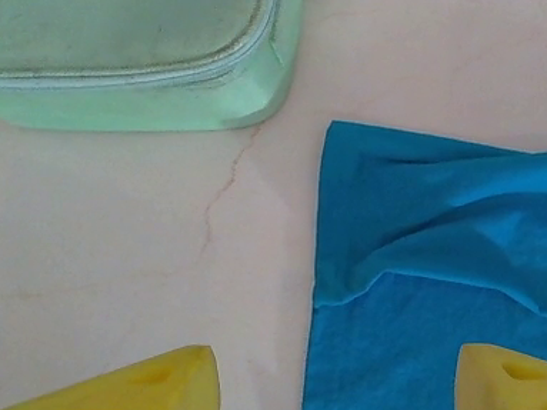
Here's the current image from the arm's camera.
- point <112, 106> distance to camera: 33.3 cm.
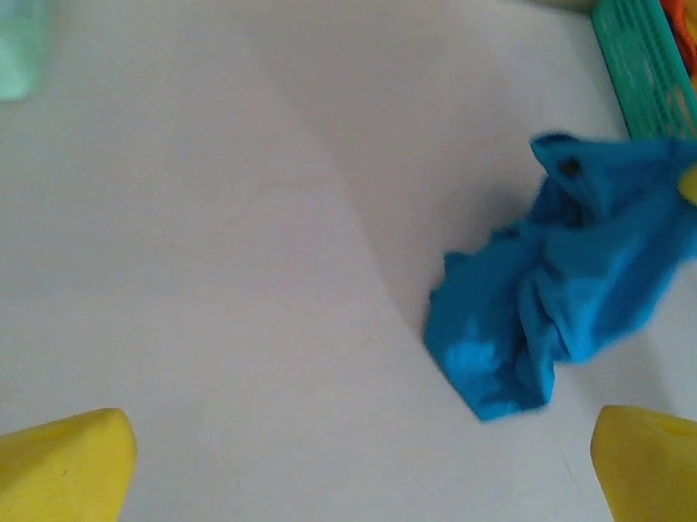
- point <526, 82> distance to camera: 59.1 cm.
